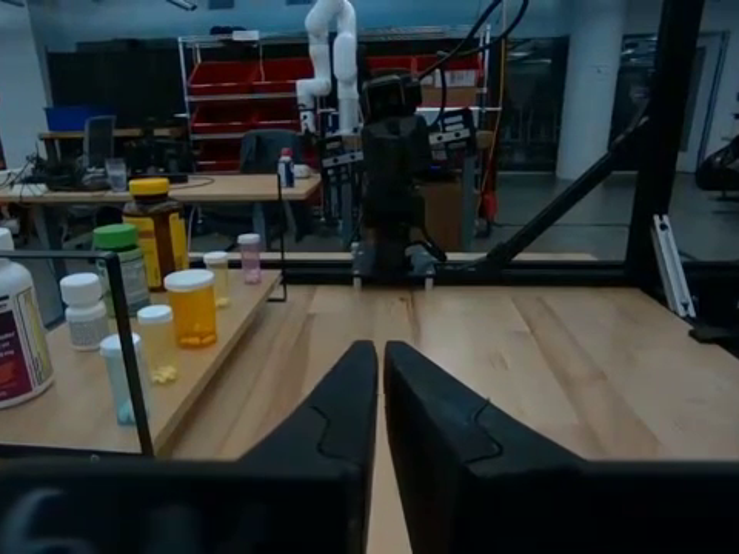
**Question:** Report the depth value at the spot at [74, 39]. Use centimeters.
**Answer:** Roughly 440.8 cm from the viewpoint.

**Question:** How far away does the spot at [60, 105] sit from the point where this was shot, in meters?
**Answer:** About 4.397 m from the camera.

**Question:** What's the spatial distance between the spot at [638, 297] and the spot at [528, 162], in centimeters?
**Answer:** Close to 493.6 cm.

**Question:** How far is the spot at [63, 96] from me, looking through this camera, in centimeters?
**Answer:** I'd say 440.2 cm.

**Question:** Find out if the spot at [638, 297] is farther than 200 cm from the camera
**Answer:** no

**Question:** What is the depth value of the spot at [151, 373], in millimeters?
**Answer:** Roughly 401 mm.

